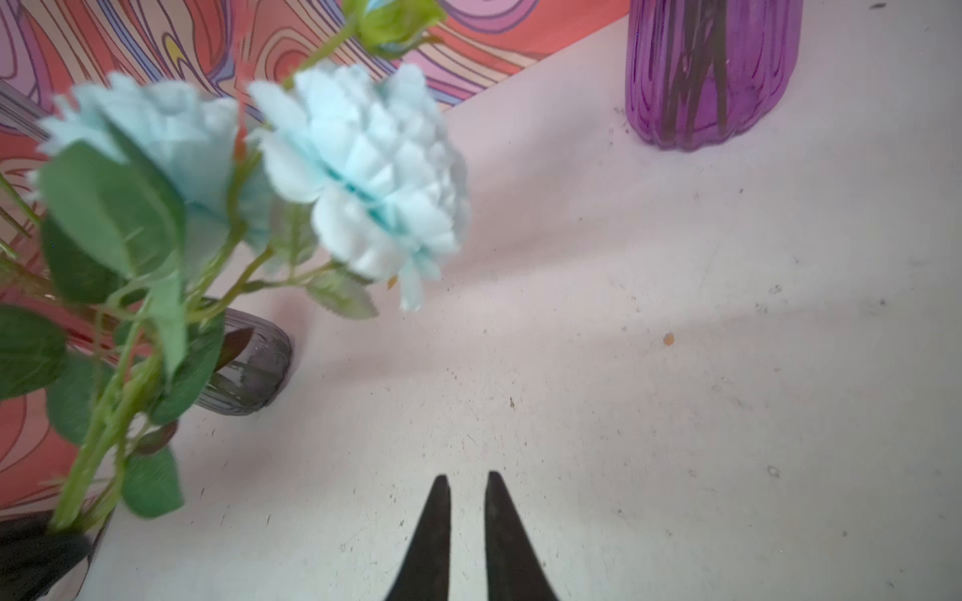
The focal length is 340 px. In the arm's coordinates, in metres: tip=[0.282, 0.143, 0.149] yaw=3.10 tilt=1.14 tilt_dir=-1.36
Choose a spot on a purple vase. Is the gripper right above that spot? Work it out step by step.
Purple vase: pixel (711, 77)
Spot straight below the gripper: (570, 519)
Error right in the picture ≈ 0.151 m
Error up in the picture ≈ 0.228 m
Picture right, in the arm's axes = (cos(yaw), sin(yaw)) = (cos(3.10), sin(3.10)) = (-0.999, 0.042)
Picture up, in the arm's axes = (-sin(yaw), cos(yaw)) = (-0.042, -0.999)
Move = error right * picture right + error up * picture up = 0.151 * (-0.999, 0.042) + 0.228 * (-0.042, -0.999) = (-0.160, -0.221) m
Goal = tip + move = (0.282, 0.143) + (-0.160, -0.221) = (0.122, -0.078) m
Length of the move = sqrt((-0.160)^2 + (-0.221)^2) = 0.273 m
Lined up (within 0.02 m)? 0.273 >= 0.02, so no
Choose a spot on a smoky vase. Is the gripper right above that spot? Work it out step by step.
Smoky vase: pixel (254, 368)
Spot straight below the gripper: (570, 519)
Error right in the picture ≈ -0.293 m
Error up in the picture ≈ 0.135 m
Picture right, in the arm's axes = (cos(yaw), sin(yaw)) = (cos(3.10), sin(3.10)) = (-0.999, 0.042)
Picture up, in the arm's axes = (-sin(yaw), cos(yaw)) = (-0.042, -0.999)
Move = error right * picture right + error up * picture up = -0.293 * (-0.999, 0.042) + 0.135 * (-0.042, -0.999) = (0.287, -0.147) m
Goal = tip + move = (0.282, 0.143) + (0.287, -0.147) = (0.569, -0.004) m
Length of the move = sqrt(0.287^2 + (-0.147)^2) = 0.322 m
Lined up (within 0.02 m)? 0.322 >= 0.02, so no
